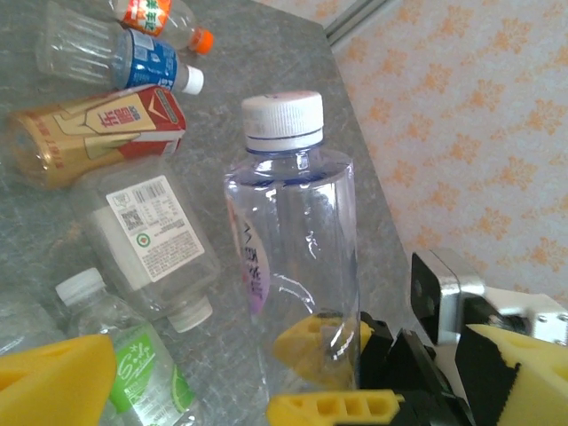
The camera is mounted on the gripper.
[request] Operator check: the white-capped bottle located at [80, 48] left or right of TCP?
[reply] Left.
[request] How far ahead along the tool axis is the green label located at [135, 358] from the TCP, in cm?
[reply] About 12 centimetres.
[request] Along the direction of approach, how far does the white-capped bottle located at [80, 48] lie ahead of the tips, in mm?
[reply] Looks like 275 millimetres.
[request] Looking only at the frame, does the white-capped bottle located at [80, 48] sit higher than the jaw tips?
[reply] Yes.
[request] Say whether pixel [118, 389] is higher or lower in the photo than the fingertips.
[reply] In the photo, pixel [118, 389] appears lower than the fingertips.
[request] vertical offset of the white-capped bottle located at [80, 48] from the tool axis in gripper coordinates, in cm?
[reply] Shift 7 centimetres up.
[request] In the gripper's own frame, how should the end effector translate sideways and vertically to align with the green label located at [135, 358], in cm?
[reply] Shift 11 centimetres to the left and 14 centimetres down.
